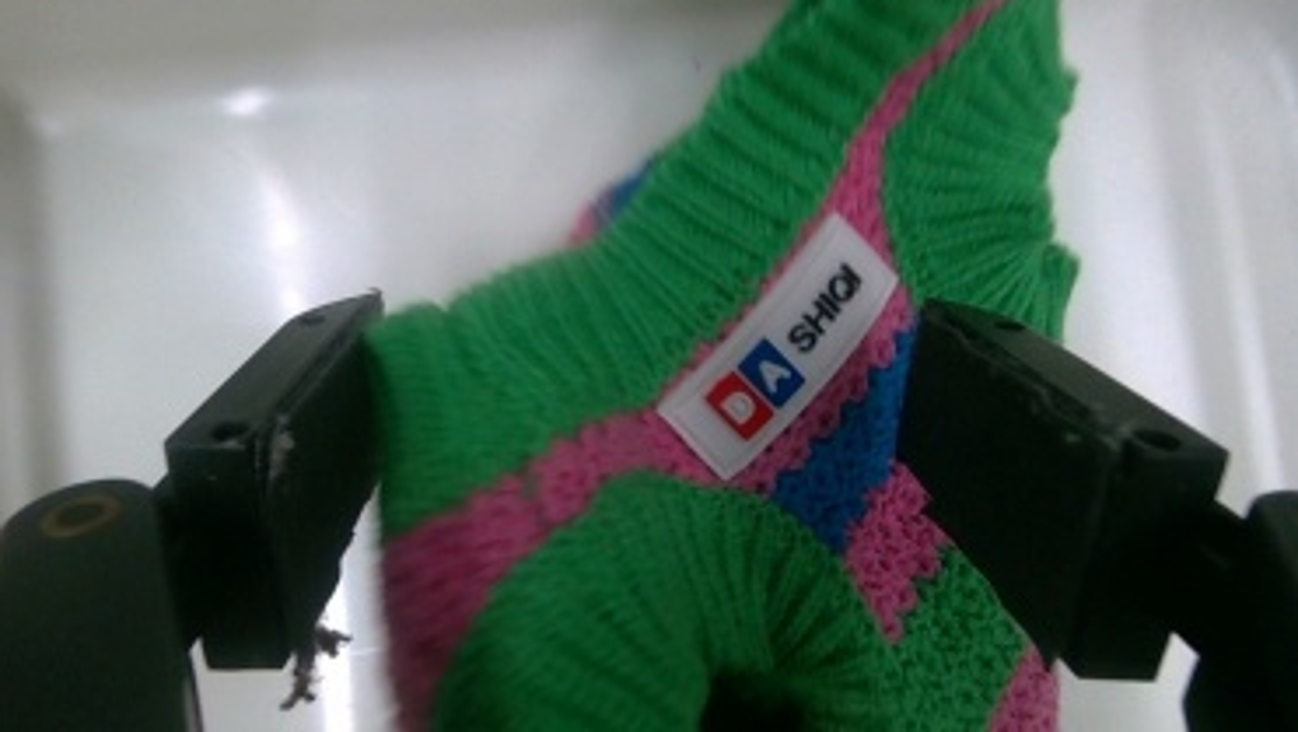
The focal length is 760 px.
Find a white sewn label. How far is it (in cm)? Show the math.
Location: (736, 401)
Edge pixels: (694, 448), (872, 250)
Size in pixels = √((872 - 694)² + (448 - 250)²) = 266 px
Actual size ≈ 3.3 cm
Depth = focal length · actual size / size in pixels = 760 · 3.3 / 266 = 9.4 cm
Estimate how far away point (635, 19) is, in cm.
14.5
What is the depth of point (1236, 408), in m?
0.15
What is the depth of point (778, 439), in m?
0.09
